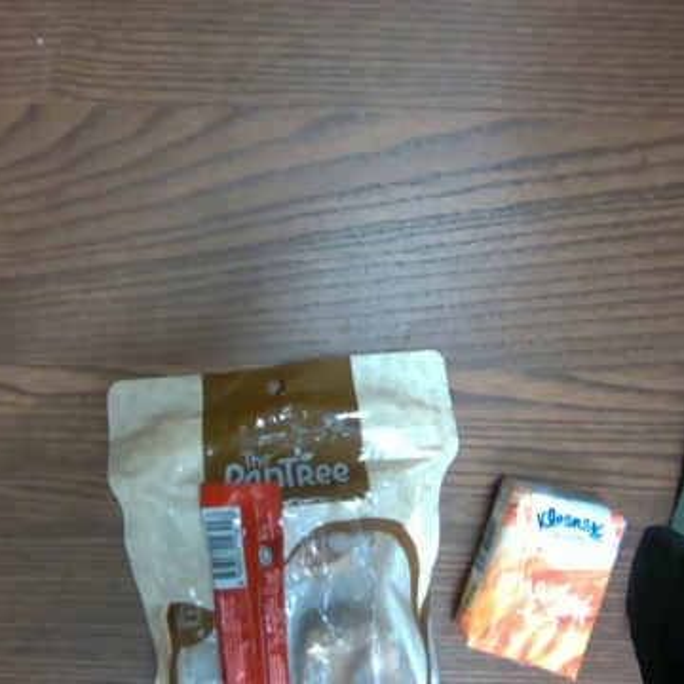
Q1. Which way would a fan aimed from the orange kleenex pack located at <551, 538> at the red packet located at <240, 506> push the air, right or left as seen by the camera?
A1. left

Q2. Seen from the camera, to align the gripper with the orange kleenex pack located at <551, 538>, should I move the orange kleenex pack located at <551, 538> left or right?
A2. left

